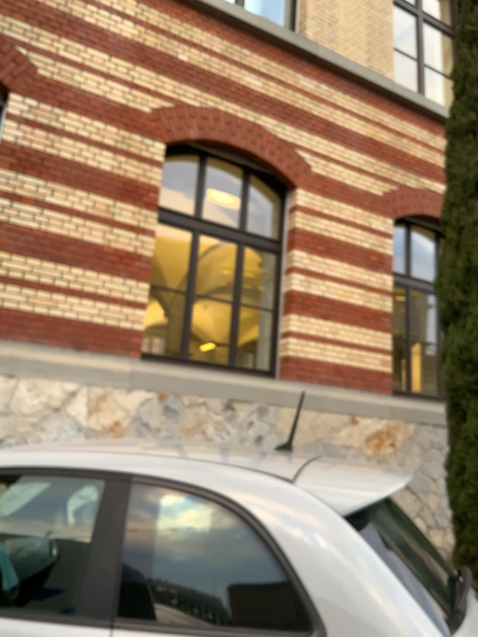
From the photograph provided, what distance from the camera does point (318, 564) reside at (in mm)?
1351

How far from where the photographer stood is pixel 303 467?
161 centimetres

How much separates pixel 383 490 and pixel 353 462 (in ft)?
0.53

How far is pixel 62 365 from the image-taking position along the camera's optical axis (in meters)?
4.74

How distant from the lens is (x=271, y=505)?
1460 mm

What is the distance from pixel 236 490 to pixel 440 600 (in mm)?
656

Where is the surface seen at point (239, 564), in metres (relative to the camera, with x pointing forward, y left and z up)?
(2.13, 0.00, -1.00)

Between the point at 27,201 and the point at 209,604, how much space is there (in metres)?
4.01

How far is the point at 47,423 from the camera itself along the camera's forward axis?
4555 mm

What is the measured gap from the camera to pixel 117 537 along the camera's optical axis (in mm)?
1488

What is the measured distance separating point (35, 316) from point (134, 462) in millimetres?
3505

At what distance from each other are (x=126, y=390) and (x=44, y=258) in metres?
1.42

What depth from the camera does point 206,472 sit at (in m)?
1.57

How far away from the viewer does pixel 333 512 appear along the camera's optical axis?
1.45 m

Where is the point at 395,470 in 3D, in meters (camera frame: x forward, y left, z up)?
(1.65, -0.48, -0.49)

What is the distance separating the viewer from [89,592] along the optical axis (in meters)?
1.43

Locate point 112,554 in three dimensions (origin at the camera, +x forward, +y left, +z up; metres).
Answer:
(1.46, 0.34, -0.66)
